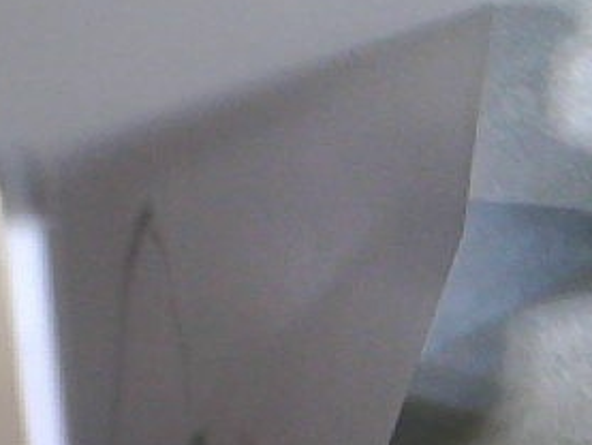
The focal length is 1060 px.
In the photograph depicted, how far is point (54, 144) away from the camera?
62 mm

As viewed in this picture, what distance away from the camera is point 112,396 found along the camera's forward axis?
74 millimetres

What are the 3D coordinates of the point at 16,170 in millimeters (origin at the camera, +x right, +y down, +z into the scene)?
(-16, -3, 59)

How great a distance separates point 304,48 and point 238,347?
0.032m

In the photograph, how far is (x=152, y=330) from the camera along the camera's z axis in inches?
3.14

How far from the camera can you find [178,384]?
0.087 meters

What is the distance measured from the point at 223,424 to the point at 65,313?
0.132 ft

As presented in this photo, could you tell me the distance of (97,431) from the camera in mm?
72

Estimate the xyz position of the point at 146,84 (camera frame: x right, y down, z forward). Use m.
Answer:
(-0.011, -0.010, 0.080)

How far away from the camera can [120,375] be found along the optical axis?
0.246 feet

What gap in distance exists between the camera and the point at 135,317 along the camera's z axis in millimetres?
76

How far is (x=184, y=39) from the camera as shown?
0.317 feet

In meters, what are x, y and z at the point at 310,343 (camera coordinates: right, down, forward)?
(0.002, 0.015, 0.131)

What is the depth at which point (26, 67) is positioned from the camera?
7.4 centimetres
